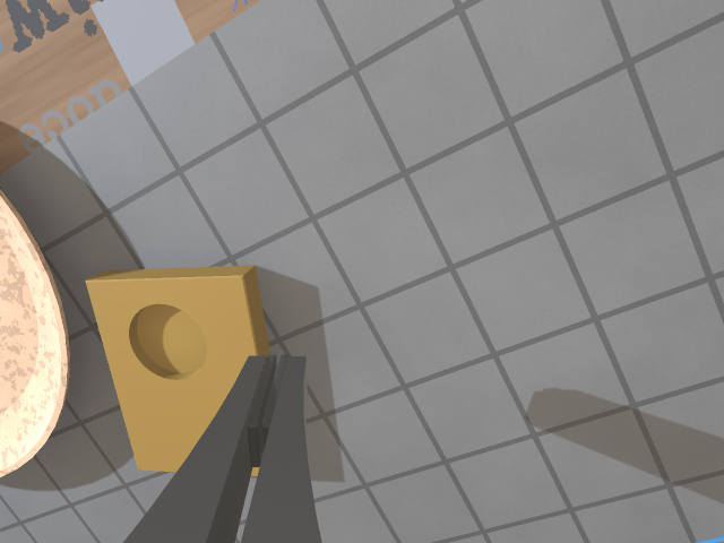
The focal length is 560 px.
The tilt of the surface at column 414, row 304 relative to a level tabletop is 0°.
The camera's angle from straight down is 23°.
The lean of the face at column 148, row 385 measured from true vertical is 90°.
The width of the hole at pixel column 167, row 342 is 1 inch.
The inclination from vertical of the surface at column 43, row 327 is 71°.
